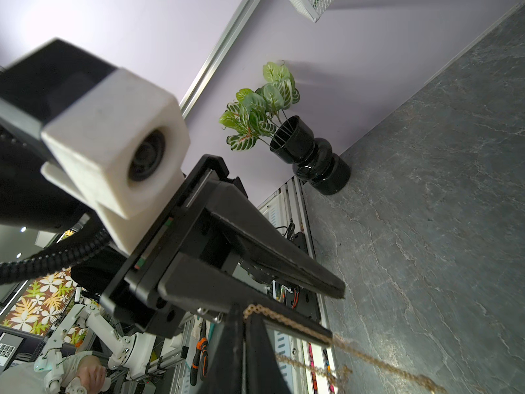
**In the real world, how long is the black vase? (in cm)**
19.4

